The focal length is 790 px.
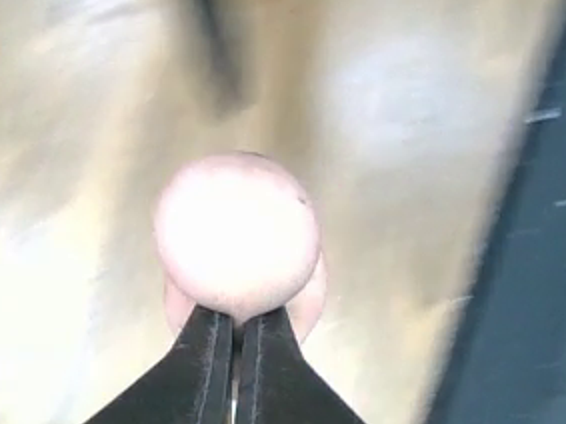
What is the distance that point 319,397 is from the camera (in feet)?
0.305

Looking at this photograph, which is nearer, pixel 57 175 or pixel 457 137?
pixel 57 175

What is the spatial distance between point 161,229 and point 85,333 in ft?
0.608

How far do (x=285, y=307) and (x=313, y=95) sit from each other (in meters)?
0.182

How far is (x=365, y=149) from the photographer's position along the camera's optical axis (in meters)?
0.305

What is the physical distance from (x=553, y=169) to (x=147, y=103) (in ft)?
0.536

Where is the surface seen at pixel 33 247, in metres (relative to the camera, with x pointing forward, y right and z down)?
(0.289, -0.093, 0.013)

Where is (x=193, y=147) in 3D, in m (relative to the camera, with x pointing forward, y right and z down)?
(0.296, -0.034, -0.025)

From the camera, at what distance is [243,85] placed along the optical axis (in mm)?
298

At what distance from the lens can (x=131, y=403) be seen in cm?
9.1

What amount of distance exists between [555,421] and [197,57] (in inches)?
8.01

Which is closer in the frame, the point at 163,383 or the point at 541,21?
the point at 163,383

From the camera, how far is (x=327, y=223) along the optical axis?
0.304 meters

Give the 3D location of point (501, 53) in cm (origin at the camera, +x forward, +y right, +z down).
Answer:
(31.2, 8.7, -6.3)

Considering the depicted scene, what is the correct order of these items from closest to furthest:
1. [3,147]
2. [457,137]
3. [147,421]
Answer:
[147,421]
[3,147]
[457,137]

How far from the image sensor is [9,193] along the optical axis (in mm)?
288

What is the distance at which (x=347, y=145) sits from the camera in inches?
11.99

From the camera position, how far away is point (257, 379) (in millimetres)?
99

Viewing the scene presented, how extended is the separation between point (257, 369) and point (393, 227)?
211 millimetres

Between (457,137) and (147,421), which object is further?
(457,137)

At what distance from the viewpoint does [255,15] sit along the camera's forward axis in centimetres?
29.8

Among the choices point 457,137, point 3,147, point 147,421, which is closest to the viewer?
point 147,421

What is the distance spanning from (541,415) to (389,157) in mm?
122
